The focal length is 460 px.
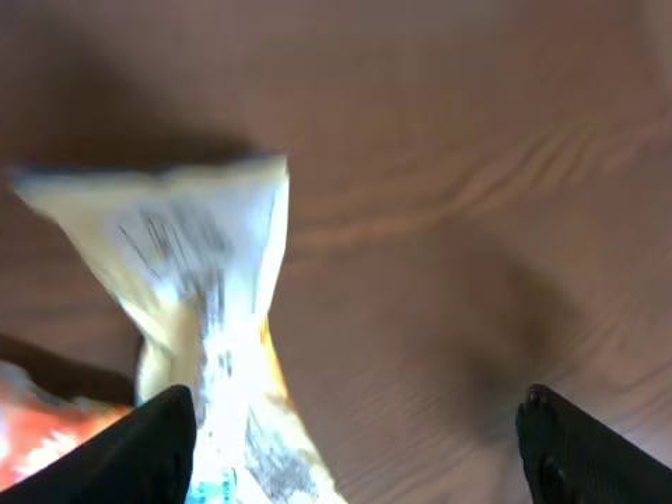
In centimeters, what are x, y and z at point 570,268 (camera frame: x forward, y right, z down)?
(42.6, 22.5, 1.5)

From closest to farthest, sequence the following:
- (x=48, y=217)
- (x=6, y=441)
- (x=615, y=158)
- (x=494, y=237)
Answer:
(x=6, y=441) < (x=48, y=217) < (x=494, y=237) < (x=615, y=158)

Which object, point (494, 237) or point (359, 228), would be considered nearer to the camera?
point (359, 228)

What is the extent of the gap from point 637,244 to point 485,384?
0.959ft

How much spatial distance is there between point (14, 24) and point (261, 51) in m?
0.133

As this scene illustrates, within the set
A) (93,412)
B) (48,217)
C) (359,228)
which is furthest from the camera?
(359,228)

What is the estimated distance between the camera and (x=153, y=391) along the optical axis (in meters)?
0.227

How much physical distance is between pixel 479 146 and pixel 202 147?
23.8cm

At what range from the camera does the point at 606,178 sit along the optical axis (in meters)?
0.488

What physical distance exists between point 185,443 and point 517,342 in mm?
335

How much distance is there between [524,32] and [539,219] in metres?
0.200

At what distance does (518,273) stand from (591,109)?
9.69 inches

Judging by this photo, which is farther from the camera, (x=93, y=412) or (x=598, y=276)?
(x=598, y=276)

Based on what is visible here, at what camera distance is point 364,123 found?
334mm

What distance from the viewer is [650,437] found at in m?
0.442

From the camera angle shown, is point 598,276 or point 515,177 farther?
point 598,276

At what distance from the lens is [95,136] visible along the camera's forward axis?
245mm

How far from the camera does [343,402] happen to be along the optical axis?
0.941ft

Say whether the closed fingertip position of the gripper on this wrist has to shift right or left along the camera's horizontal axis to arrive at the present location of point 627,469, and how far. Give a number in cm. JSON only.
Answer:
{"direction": "right", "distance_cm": 3.8}

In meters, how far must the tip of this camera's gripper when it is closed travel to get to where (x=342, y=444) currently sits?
0.206

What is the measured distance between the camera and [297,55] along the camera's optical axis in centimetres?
31.7

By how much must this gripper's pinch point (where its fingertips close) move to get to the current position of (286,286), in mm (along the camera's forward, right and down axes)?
(185, -33, -13)

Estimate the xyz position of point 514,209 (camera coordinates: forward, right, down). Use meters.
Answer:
(0.399, 0.159, -0.038)

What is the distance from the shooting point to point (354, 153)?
0.324 meters

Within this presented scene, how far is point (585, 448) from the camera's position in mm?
69

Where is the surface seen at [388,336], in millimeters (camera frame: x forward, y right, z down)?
(310, 36, 58)

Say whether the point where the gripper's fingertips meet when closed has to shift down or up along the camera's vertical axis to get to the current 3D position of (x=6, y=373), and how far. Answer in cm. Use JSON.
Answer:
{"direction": "down", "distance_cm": 2.0}
